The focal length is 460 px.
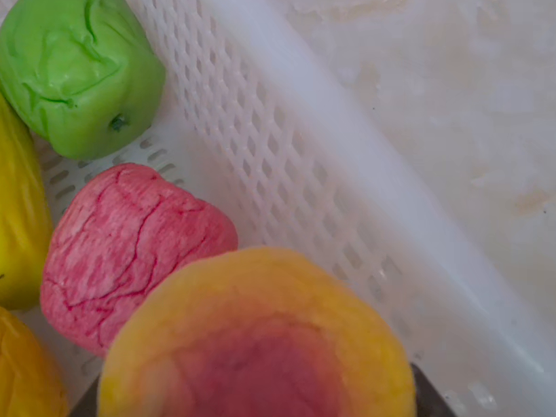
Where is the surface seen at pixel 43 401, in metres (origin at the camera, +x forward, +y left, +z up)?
(0.161, 0.079, -0.059)

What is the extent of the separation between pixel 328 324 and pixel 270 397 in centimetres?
1.4

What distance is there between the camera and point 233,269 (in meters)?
0.086

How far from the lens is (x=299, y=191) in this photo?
0.498ft

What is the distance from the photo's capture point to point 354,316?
8.4cm

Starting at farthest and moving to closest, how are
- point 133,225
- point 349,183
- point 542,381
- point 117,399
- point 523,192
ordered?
point 523,192 > point 133,225 > point 349,183 > point 542,381 > point 117,399

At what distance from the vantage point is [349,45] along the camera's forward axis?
253 millimetres

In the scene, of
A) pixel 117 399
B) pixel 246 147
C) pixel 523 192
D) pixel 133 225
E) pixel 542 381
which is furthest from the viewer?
pixel 523 192

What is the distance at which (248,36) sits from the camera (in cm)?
13.4

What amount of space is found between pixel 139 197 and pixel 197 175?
75mm

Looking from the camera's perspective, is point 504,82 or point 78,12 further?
point 504,82

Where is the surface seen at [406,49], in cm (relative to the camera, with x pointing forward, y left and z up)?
(25.0, -7.2, 8.5)

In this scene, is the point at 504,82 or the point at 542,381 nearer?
the point at 542,381

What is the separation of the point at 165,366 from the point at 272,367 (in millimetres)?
17

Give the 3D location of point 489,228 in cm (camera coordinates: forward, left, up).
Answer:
(21.7, -9.6, -0.7)

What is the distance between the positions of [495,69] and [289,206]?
155 millimetres

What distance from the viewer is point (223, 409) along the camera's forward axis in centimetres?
7.5

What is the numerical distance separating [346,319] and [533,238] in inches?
6.58

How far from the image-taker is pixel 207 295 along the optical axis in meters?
0.082

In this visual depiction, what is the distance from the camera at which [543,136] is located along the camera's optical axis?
0.754 ft

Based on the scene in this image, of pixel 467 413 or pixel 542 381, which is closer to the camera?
pixel 542 381

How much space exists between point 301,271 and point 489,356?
48 millimetres

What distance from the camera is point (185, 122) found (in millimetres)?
224
